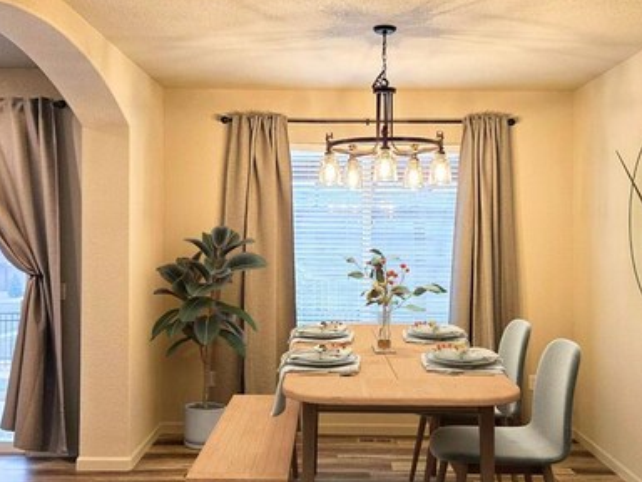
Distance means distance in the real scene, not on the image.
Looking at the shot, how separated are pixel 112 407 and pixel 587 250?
126 inches

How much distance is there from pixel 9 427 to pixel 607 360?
3.78m

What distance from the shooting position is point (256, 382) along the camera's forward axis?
495cm

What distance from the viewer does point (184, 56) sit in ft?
13.6

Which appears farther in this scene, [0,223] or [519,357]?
[0,223]

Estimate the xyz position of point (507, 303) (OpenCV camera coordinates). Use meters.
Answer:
(1.31, 0.44, 4.87)

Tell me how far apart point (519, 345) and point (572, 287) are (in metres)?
1.51

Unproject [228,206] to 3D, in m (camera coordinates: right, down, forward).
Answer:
(-0.65, -0.24, 5.00)

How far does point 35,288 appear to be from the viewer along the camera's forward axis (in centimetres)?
456

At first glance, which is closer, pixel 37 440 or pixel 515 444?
pixel 515 444

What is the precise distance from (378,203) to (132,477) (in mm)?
2446

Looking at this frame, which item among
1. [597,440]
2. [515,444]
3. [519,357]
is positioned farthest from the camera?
[597,440]

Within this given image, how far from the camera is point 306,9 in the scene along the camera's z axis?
3.22m

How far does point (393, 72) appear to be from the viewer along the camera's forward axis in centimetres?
444

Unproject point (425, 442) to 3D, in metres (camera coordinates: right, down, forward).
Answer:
(0.74, 1.41, 4.92)

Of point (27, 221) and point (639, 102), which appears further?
point (27, 221)

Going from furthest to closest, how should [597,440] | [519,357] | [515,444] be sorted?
[597,440] → [519,357] → [515,444]

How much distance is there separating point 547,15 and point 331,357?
1872 mm

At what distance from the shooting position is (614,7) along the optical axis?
3085mm

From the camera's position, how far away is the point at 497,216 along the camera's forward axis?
488 cm

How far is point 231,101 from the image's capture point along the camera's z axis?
506 cm

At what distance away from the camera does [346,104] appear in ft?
16.4

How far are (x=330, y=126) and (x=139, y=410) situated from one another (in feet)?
7.56
